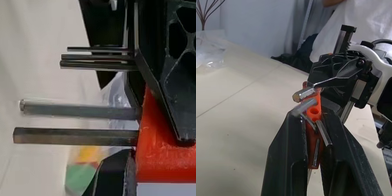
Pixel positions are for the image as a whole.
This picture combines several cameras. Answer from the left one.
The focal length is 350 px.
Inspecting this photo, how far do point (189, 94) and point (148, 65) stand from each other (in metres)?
0.015

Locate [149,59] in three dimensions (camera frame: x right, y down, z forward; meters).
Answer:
(0.015, -0.011, 0.103)

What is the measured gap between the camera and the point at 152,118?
0.325ft

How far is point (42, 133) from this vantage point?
0.112 meters

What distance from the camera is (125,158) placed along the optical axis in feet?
0.275

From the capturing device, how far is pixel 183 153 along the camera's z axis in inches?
3.58

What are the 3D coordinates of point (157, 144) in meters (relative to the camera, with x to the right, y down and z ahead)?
(0.016, 0.013, 0.094)

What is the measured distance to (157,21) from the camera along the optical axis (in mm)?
104

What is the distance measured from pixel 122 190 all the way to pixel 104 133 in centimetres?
3.8

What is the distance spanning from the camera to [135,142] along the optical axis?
105mm

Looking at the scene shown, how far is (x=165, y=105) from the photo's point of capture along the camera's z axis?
0.096m

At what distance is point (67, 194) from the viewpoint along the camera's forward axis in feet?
1.645
